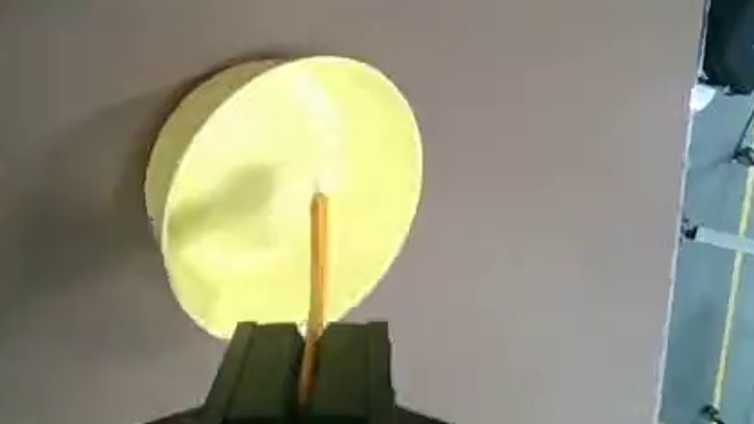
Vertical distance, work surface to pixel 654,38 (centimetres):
0.0
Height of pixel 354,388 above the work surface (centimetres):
17.2
